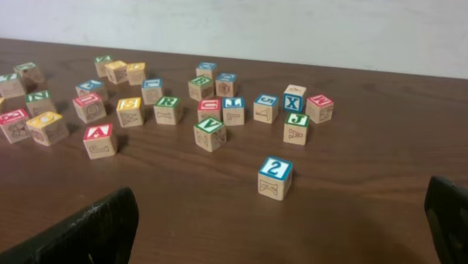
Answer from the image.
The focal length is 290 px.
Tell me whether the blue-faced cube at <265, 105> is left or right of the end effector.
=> My answer: left.
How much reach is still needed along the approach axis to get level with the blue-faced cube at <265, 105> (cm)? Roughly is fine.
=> 30 cm from the fingertips.
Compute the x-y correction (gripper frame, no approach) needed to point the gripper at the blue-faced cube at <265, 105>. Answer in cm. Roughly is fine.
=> It's 1 cm left and 10 cm down in the gripper's frame.
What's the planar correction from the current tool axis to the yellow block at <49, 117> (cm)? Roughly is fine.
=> Aligning the claw with the yellow block at <49, 117> in the gripper's own frame takes 29 cm left and 10 cm down.
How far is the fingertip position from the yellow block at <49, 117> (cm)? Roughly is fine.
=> Close to 40 cm.
